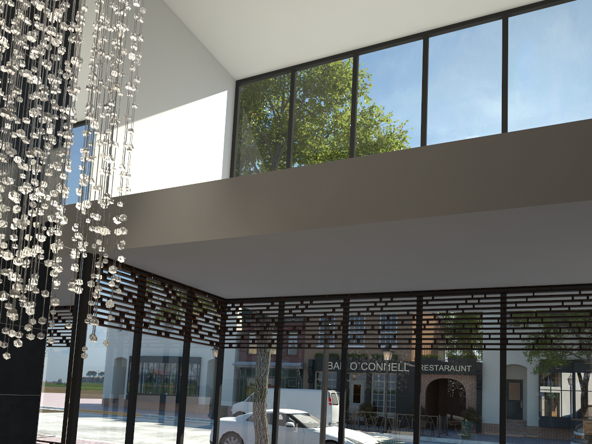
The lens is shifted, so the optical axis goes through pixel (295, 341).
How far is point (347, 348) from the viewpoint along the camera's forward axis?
5.81 meters

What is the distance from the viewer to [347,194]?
3.56 m

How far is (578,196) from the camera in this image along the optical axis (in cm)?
293

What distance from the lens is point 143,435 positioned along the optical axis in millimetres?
5338

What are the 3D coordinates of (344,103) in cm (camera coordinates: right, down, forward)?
(62, -300, 628)

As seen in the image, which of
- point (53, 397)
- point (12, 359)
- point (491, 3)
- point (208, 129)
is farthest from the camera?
point (208, 129)

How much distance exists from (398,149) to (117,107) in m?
3.14

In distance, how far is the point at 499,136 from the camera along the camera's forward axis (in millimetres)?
3159

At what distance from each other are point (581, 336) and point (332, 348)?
8.47ft

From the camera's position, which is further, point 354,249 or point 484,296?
point 484,296

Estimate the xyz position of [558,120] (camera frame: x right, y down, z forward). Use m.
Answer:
(2.73, -2.30, 5.19)

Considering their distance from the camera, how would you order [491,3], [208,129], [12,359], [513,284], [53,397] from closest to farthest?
[12,359]
[53,397]
[513,284]
[491,3]
[208,129]

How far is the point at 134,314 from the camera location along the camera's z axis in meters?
5.08

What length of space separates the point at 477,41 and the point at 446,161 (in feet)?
11.2

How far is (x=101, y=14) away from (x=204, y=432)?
4546 millimetres

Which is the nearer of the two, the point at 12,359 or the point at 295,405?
the point at 12,359

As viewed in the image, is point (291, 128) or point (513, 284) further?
point (291, 128)

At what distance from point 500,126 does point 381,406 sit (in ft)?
10.9

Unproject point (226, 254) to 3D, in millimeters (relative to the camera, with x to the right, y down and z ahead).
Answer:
(-622, -777, 4449)

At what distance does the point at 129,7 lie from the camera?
347cm

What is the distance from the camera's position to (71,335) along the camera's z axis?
4514 millimetres

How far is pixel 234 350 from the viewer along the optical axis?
6.55 meters

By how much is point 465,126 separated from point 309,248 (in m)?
2.84
